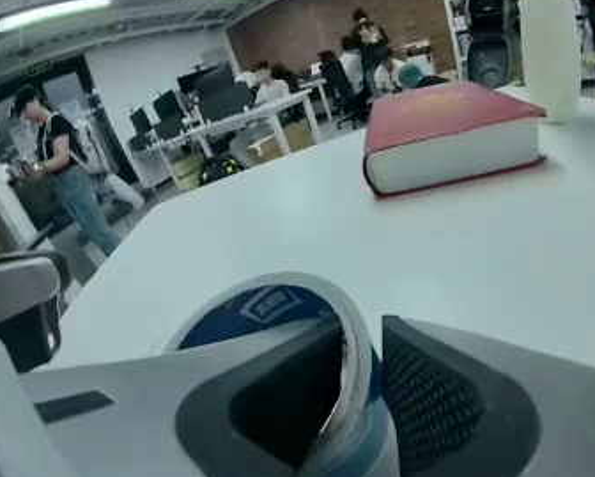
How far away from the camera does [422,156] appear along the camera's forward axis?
0.675ft

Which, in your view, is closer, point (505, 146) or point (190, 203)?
point (505, 146)

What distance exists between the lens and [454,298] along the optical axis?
0.13 metres

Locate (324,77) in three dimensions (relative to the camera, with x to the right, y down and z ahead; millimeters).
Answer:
(294, -2134, 3162)

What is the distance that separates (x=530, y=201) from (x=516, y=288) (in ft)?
0.29

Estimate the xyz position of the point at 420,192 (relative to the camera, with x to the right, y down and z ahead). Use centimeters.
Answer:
(11.2, -4.0, 22.5)

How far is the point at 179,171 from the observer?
3.69 m

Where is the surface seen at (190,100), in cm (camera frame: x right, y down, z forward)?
(-126.3, -148.2, 275.8)

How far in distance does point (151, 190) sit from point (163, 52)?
2.50 meters

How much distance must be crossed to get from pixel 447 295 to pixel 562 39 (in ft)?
1.05

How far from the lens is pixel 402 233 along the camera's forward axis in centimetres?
19.5

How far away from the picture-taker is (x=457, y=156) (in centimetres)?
19.7

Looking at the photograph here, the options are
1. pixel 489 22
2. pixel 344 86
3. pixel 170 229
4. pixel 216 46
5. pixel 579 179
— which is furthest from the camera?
pixel 216 46

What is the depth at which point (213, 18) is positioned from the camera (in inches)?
164.00

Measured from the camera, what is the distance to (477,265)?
5.49 inches

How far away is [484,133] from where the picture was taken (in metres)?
0.18

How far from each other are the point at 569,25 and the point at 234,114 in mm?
2436

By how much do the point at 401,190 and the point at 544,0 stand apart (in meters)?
0.28

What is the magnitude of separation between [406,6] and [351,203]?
4.49 metres

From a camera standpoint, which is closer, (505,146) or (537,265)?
(537,265)

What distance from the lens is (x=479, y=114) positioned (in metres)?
0.20

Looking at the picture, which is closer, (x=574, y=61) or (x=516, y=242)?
(x=516, y=242)

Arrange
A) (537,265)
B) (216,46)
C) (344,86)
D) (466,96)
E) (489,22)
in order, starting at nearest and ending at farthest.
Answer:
(537,265) < (466,96) < (489,22) < (344,86) < (216,46)
